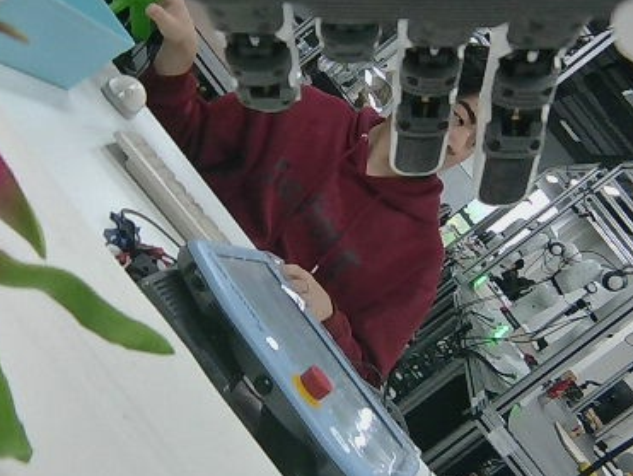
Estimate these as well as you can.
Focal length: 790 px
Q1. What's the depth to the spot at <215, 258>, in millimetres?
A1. Maybe 736 mm.

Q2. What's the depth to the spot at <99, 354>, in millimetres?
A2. Maybe 483 mm.

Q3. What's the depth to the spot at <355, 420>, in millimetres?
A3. Maybe 754 mm.

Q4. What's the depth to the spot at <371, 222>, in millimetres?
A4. Maybe 1460 mm.

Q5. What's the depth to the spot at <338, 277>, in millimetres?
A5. Maybe 1438 mm.

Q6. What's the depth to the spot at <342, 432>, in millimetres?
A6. Maybe 692 mm.

